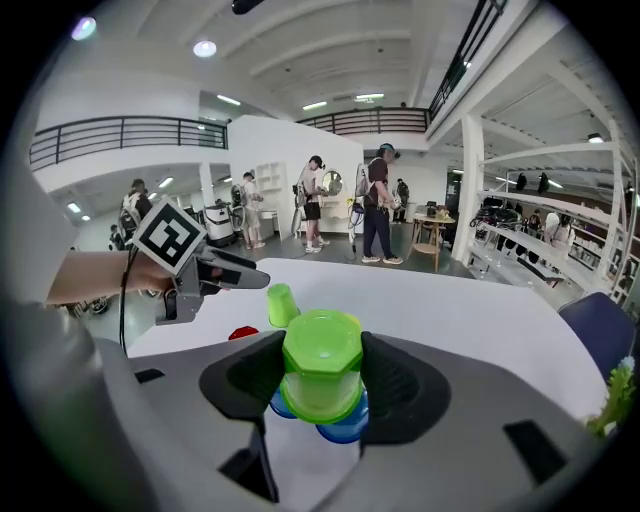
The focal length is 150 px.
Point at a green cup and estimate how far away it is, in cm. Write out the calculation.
Pixel: (283, 310)
Edge pixels: (268, 306), (295, 304)
Span in pixels = sqrt((295 - 268)^2 + (306 - 304)^2) = 27 px
True span: about 5.5 cm
Depth = focal length * true span / span in pixels = 150 * 5.5 / 27 = 30.6 cm
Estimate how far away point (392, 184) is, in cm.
484.4
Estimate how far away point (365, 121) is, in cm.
363.8
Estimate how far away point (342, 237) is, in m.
3.547
